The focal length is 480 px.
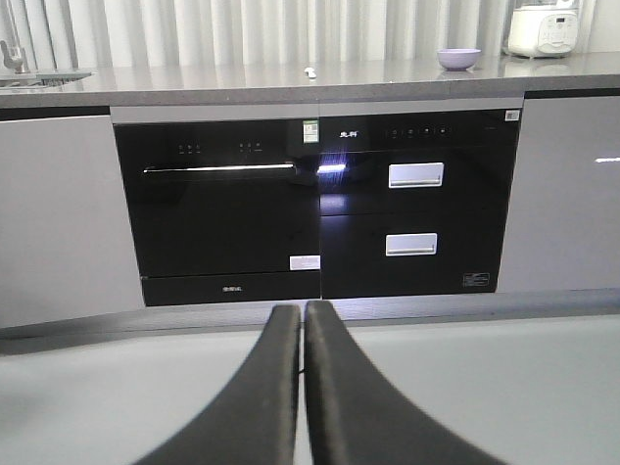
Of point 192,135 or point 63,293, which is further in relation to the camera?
point 63,293

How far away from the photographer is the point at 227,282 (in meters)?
1.569

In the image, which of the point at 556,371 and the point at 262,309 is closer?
the point at 556,371

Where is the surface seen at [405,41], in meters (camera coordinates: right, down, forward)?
(0.377, -0.759, 1.919)

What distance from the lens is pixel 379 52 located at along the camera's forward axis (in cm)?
191.3

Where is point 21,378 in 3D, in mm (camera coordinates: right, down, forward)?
(-857, 433, 1452)

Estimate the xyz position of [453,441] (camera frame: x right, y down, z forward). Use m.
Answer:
(0.019, 0.028, 0.068)

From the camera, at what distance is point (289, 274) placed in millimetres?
1569

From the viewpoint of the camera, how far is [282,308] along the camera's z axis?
4.60 inches

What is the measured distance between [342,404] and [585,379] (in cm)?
158.7

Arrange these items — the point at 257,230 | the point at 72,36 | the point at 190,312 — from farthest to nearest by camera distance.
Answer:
1. the point at 72,36
2. the point at 190,312
3. the point at 257,230

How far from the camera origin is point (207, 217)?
1442mm

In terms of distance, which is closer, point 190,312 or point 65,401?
point 65,401

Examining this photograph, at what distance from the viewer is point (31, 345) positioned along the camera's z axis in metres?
1.596

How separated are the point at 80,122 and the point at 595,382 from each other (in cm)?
158.0

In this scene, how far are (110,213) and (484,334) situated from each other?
1.241 meters

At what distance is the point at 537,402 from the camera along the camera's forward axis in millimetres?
1349

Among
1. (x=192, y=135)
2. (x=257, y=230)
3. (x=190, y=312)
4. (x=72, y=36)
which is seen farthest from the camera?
(x=72, y=36)

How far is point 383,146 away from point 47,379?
1.199m

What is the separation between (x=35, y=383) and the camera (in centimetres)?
143.4

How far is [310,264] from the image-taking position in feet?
5.098

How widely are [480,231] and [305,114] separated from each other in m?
0.666

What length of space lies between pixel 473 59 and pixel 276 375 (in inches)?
65.66
